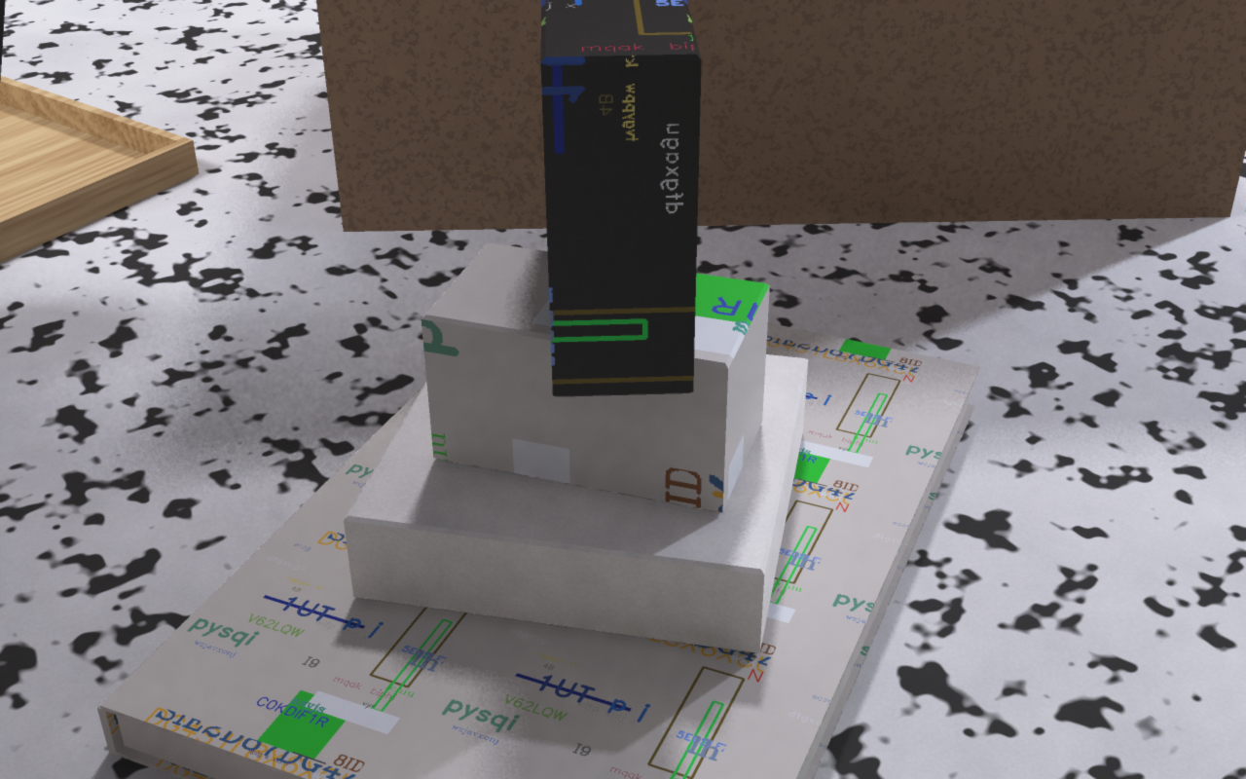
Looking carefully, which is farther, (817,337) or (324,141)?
(324,141)

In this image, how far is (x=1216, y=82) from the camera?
48.3 cm

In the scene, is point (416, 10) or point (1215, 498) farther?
point (416, 10)

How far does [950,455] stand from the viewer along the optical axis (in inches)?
15.38

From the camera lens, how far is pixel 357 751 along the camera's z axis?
0.943 feet

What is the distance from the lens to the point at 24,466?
0.390 meters

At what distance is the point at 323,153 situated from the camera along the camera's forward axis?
1.830ft

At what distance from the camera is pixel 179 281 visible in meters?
0.474

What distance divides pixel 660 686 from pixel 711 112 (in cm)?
23.6

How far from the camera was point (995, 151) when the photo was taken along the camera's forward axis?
0.494m

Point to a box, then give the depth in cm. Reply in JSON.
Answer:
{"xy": [621, 194], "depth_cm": 26.0}

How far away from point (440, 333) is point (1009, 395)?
18.0 centimetres

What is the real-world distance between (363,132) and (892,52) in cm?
17.1

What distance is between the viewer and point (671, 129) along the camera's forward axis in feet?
0.834

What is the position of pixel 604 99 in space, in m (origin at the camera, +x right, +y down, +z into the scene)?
(-0.003, -0.048, 0.251)

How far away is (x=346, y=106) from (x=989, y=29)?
20.5 centimetres

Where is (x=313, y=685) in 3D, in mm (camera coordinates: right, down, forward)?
(-62, 60, 303)

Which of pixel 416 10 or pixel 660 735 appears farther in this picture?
pixel 416 10
